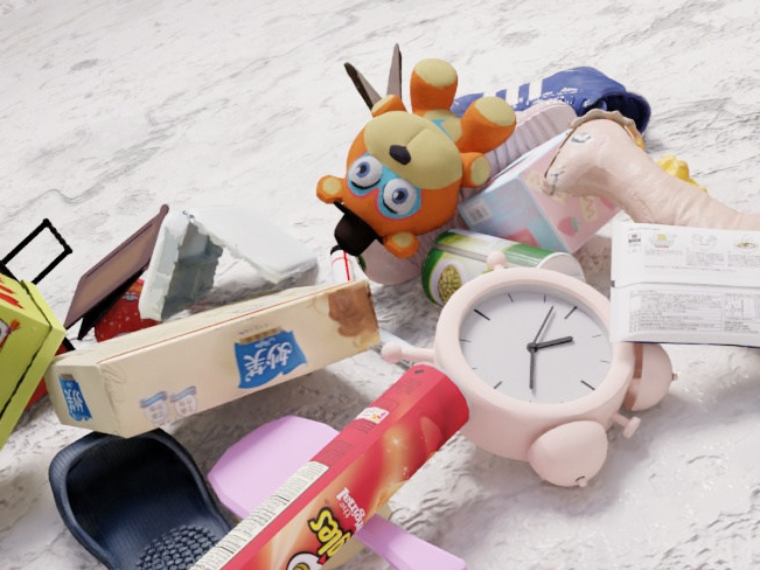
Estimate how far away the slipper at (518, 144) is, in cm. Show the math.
Opposite edges: (371, 281), (567, 106)
Actual size across the line of sight ≈ 23.6 cm
Size in pixels = √((567 − 371)² + (281 − 106)²) = 263 px
Focal length ≈ 1070 px
Depth = focal length × actual size / size in pixels = 1070 × 23.6 / 263 = 96.0 cm
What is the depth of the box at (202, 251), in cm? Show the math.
Opposite edges: (138, 306), (317, 259)
Actual size across the line of sight ≈ 16.1 cm
Size in pixels = √((317 − 138)² + (306 − 259)²) = 185 px
Depth = focal length × actual size / size in pixels = 1070 × 16.1 / 185 = 93.1 cm
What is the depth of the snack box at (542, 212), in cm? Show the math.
Opposite edges: (458, 209), (567, 134)
Actual size across the line of sight ≈ 10.8 cm
Size in pixels = √((567 − 458)² + (209 − 134)²) = 132 px
Depth = focal length × actual size / size in pixels = 1070 × 10.8 / 132 = 87.5 cm
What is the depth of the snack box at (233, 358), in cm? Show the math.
Opposite edges: (53, 407), (373, 305)
Actual size across the line of sight ≈ 24.9 cm
Size in pixels = √((373 − 53)² + (407 − 305)²) = 336 px
Depth = focal length × actual size / size in pixels = 1070 × 24.9 / 336 = 79.3 cm
